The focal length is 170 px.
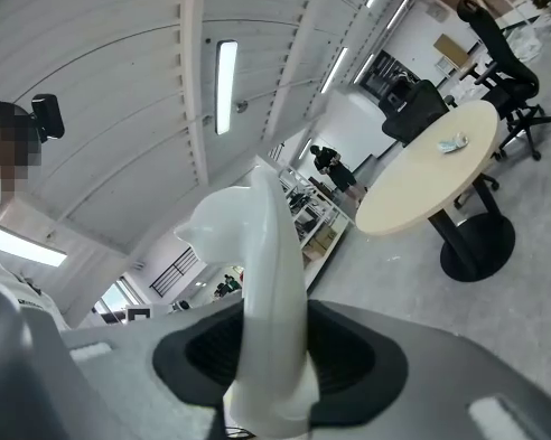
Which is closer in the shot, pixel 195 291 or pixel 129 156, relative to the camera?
pixel 129 156

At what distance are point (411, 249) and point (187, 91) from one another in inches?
108.40

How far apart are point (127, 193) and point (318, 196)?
3.144 m

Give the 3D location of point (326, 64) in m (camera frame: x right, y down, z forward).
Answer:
(1.213, -3.781, 3.147)

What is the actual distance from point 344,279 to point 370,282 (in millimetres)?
553

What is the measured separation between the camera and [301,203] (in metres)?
3.060

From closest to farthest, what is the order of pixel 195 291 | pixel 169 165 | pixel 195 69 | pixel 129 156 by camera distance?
1. pixel 195 69
2. pixel 129 156
3. pixel 169 165
4. pixel 195 291

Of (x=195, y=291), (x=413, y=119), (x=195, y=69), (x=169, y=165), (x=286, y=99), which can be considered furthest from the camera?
(x=195, y=291)

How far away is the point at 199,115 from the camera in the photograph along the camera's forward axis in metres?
1.738

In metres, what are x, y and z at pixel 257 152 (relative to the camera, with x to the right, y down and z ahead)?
(-0.427, -1.544, 3.728)

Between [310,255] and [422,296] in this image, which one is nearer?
[422,296]

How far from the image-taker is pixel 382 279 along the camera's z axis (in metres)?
1.422

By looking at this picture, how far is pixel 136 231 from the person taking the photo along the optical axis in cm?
240.9

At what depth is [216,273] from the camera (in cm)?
821.1

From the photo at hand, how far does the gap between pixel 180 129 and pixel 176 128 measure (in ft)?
0.228

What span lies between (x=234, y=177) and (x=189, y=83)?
2212 millimetres

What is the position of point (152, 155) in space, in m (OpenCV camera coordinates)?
(-1.550, -0.818, 1.803)

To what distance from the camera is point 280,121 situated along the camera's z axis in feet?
12.601

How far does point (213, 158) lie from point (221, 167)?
16.23 inches

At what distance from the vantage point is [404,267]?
4.096 feet

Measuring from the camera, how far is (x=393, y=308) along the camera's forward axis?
41.25 inches

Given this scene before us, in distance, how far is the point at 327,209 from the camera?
10.454 feet
